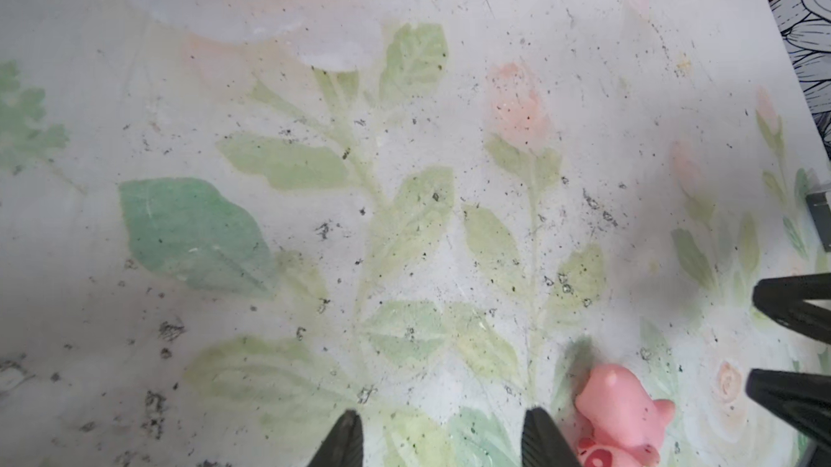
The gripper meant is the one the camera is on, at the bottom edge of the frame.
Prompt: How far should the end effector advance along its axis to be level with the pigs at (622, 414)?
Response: 2.5 in.

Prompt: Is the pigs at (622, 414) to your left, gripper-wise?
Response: No.

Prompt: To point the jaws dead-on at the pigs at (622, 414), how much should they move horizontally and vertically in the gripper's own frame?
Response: Right by 3.1 in, down by 3.0 in.

